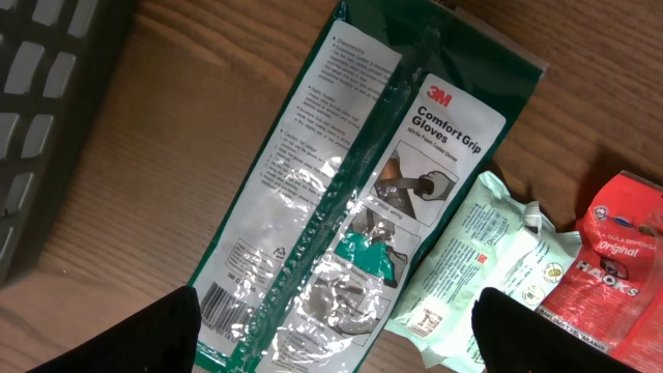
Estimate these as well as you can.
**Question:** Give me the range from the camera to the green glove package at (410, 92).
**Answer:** About 8.3 inches.

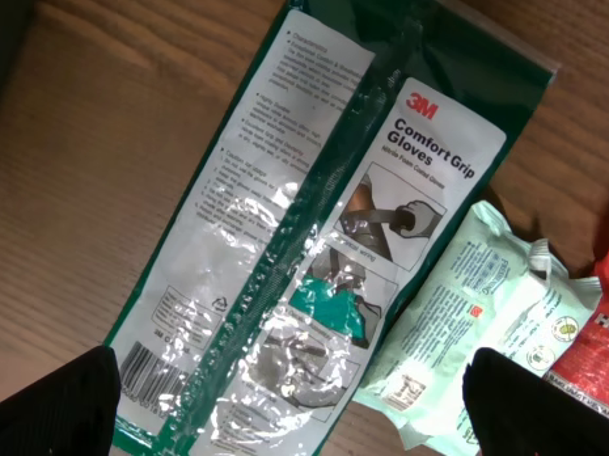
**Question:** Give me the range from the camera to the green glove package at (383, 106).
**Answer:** About 8.3 inches.

